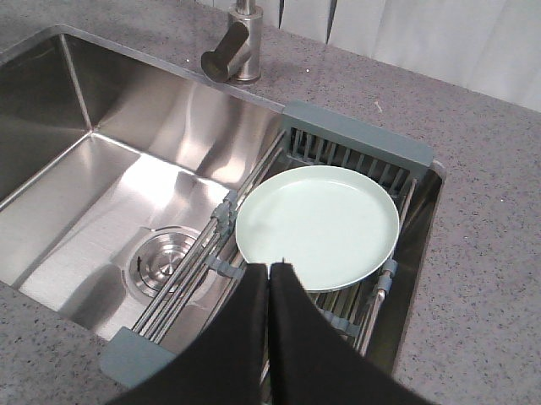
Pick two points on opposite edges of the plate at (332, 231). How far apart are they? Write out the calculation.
Actual size ≈ 17.3 cm
Endpoints: (251, 192), (387, 257)
Apparent size = √((387 − 251)² + (257 − 192)²) = 151 px
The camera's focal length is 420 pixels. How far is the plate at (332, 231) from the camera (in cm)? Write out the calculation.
Distance = focal length × actual size ÷ apparent size = 420 × 17.3 ÷ 151 = 48.1 cm
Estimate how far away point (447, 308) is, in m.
0.38
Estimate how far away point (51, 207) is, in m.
0.65
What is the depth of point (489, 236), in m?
0.43
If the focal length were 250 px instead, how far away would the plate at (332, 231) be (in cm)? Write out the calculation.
Distance = focal length × actual size ÷ apparent size = 250 × 17.3 ÷ 151 = 28.6 cm
